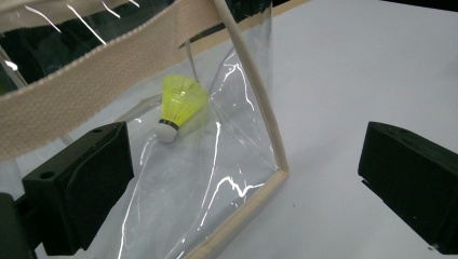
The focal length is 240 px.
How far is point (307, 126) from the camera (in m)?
0.289
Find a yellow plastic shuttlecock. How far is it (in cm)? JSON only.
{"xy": [185, 95], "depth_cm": 31.6}
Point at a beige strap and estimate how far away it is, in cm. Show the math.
Pixel: (48, 107)
Edge pixels: (90, 52), (115, 97)
Apparent size = √((115 - 90)² + (97 - 52)²) = 51 px
Physical size ≈ 2.4 cm
Depth = focal length · physical size / apparent size = 240 · 2.4 / 51 = 11.3 cm
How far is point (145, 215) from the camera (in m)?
0.231
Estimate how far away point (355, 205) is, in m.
0.213
